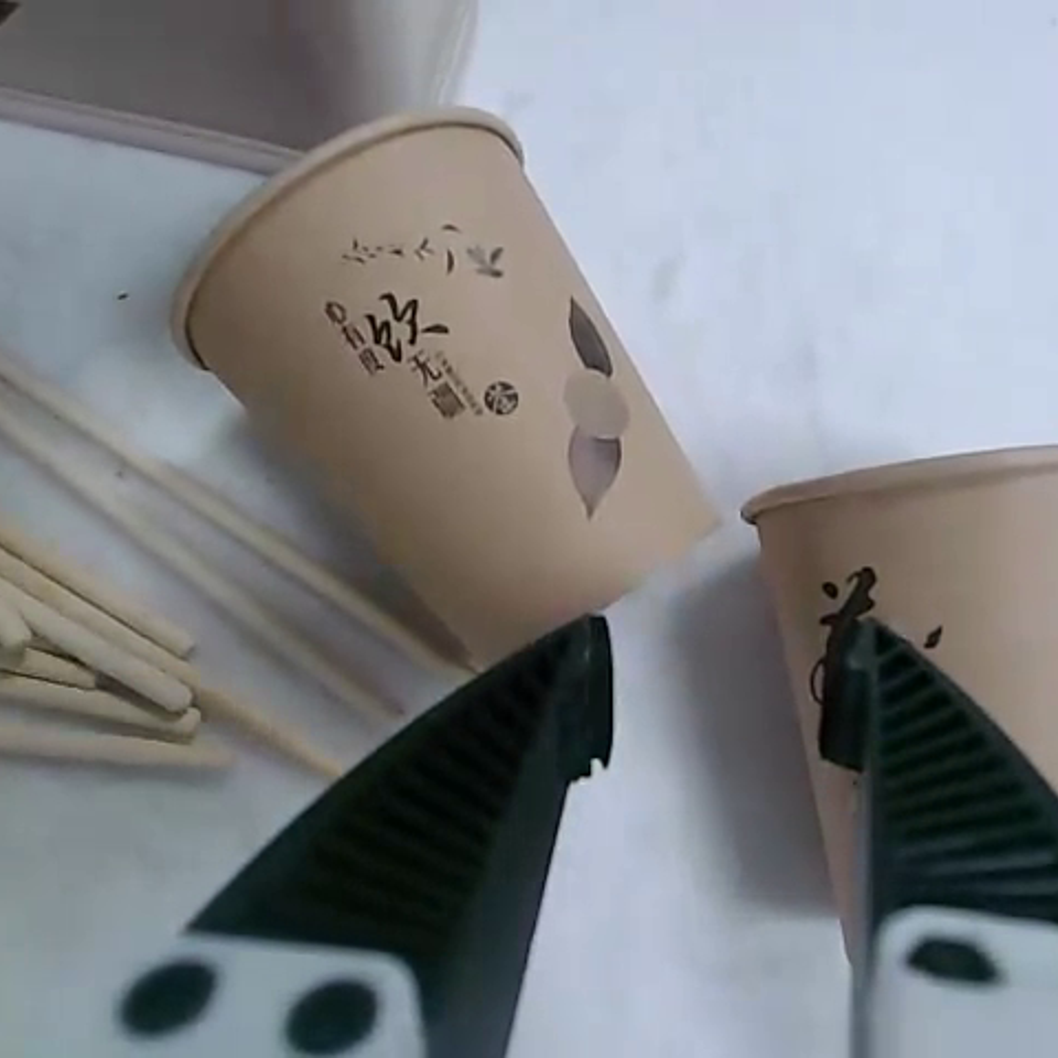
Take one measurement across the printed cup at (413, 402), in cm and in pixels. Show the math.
Real size ≈ 5.6 cm
Opposite edges: (302, 463), (597, 304)
Size in the image = √((597 - 302)² + (463 - 304)²) = 335 px
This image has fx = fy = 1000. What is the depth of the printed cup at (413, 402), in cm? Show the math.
Depth = focal length · real size / size in the image = 1000 · 5.6 / 335 = 16.7 cm
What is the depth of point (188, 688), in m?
0.202
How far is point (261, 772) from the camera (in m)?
0.202
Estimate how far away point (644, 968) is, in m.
0.200
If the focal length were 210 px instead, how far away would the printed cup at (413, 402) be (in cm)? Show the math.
Depth = focal length · real size / size in the image = 210 · 5.6 / 335 = 3.5 cm
